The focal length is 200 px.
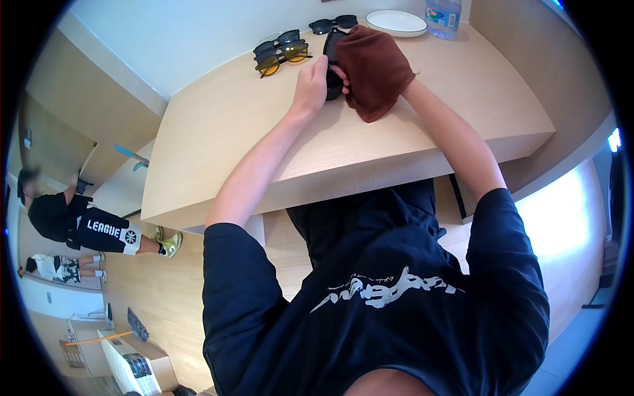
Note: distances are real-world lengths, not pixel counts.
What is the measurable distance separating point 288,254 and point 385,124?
932mm

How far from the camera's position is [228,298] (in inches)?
8.66

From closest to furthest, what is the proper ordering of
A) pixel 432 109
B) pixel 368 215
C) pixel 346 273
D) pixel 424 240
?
pixel 432 109
pixel 346 273
pixel 424 240
pixel 368 215

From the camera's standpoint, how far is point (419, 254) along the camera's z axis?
1.121 feet

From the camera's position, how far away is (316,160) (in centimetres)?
32.3

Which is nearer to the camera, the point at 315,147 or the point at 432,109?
the point at 432,109

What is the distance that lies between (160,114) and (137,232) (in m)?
0.859

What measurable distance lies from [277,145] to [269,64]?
0.945 feet

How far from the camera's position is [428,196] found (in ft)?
1.700

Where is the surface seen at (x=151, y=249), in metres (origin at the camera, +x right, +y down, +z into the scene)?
(-1.286, 0.413, 1.170)

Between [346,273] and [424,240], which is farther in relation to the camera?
[424,240]

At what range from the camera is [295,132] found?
312 millimetres

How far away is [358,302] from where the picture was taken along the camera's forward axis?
0.237 meters

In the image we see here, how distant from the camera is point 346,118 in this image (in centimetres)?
33.7

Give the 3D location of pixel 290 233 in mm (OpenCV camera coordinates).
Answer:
(-138, 203, 1113)

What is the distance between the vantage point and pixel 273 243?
3.591ft

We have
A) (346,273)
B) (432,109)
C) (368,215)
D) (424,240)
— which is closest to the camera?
(432,109)

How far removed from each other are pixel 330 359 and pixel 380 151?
293 mm

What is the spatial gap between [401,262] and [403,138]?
0.212 metres

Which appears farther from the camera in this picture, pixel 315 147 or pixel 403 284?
pixel 315 147

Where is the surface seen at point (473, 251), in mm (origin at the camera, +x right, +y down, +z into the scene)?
(250, 87, 241)

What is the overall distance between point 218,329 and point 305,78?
36.6 centimetres

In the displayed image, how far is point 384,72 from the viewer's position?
0.252 meters
